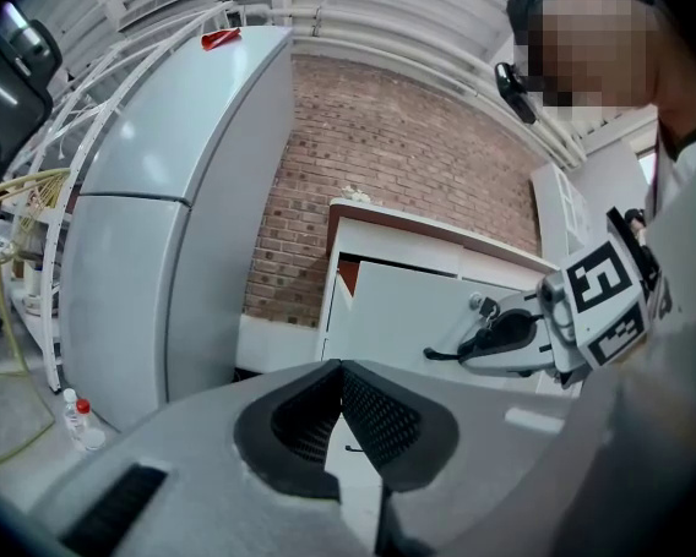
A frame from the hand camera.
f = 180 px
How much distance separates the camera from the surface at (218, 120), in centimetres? 29.0 centimetres.
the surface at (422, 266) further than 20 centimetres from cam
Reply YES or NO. YES.
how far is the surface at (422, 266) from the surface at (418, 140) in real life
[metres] About 1.192 metres, straight-line.
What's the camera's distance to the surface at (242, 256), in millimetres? 688 millimetres or so.
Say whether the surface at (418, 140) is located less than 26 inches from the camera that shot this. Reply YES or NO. NO.
